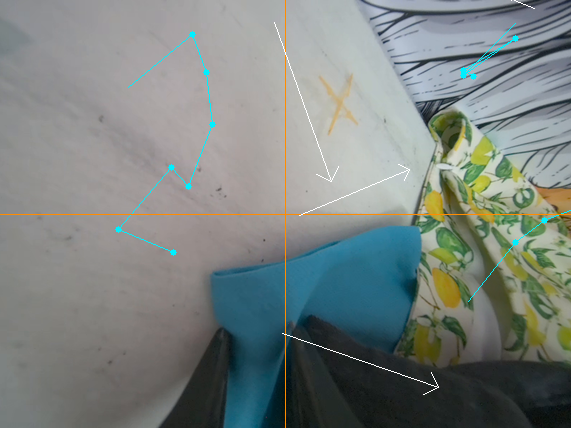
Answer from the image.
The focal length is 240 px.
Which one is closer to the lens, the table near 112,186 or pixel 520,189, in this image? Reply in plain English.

Of the table near 112,186 and pixel 520,189, the shallower in depth is the table near 112,186.

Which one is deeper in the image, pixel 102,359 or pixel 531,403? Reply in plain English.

Comparing pixel 102,359 and pixel 531,403, the more distant object is pixel 531,403.

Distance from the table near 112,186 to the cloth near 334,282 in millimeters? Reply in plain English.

Straight-line distance, the cloth near 334,282 to the table near 112,186: 102 millimeters.

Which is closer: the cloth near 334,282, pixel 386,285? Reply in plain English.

Of the cloth near 334,282 and pixel 386,285, the one in front from the camera's view is the cloth near 334,282.

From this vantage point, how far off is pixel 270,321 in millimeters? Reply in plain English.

Pixel 270,321 lies at roughly 93 millimeters from the camera.

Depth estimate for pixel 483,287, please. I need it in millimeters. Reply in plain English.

The range from the camera to pixel 483,287 is 180 millimeters.

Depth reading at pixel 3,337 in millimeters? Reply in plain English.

The camera is separated from pixel 3,337 by 56 millimeters.

